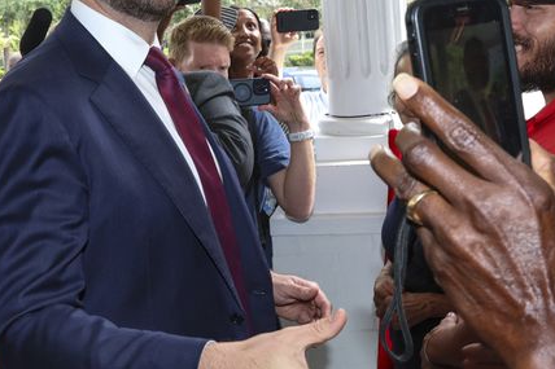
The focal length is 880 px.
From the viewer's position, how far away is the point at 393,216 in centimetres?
203

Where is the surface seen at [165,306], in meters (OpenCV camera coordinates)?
(-0.19, 0.20, 1.49)

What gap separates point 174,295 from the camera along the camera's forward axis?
1491mm

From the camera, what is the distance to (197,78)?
2.53m

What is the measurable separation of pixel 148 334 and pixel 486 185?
2.25ft

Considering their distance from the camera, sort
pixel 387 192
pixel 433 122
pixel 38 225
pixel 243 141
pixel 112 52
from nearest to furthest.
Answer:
pixel 433 122 < pixel 38 225 < pixel 112 52 < pixel 243 141 < pixel 387 192

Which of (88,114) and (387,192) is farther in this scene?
(387,192)

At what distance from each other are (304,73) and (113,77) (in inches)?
413

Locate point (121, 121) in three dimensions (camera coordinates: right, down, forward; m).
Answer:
(-0.26, -0.11, 1.48)

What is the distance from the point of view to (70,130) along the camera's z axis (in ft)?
4.67

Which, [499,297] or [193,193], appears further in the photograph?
[193,193]

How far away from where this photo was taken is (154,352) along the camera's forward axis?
3.98 ft

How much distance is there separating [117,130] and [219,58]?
1.89 m

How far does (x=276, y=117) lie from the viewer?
10.6 ft

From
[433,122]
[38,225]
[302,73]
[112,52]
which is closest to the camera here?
[433,122]

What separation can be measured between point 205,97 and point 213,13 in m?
1.29

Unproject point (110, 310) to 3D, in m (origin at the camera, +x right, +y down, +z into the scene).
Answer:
(-0.27, 0.20, 1.45)

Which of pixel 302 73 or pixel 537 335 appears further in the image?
pixel 302 73

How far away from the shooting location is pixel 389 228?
2148mm

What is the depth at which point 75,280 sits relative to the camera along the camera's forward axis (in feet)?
4.47

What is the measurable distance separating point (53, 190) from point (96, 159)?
90mm

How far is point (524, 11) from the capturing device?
7.17 feet

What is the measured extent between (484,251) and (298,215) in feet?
8.56
